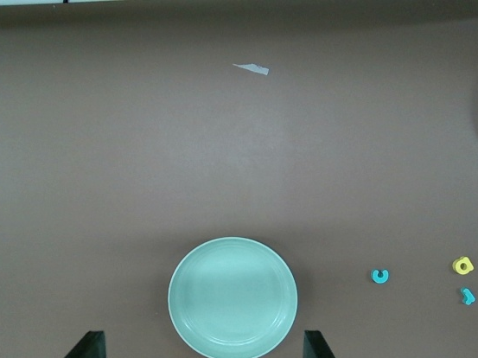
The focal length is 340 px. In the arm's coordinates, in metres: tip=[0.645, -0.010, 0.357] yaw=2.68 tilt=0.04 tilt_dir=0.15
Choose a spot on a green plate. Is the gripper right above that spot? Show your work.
Green plate: at (232, 291)
Going straight down, the gripper lands at: (227, 225)
Gap right in the picture: about 0.007 m
Gap up in the picture: about -0.104 m
Picture right, in the arm's axes = (cos(yaw), sin(yaw)) = (cos(2.68), sin(2.68)) = (-0.895, 0.445)
Picture up, in the arm's axes = (-sin(yaw), cos(yaw)) = (-0.445, -0.895)
Move = gap right * picture right + gap up * picture up = 0.007 * (-0.895, 0.445) + (-0.104) * (-0.445, -0.895) = (0.040, 0.096) m
Goal = tip + move = (0.645, -0.010) + (0.040, 0.096) = (0.685, 0.086) m
Length of the move = sqrt(0.040^2 + 0.096^2) = 0.104 m
Lined up (within 0.02 m)? 0.104 >= 0.02, so no
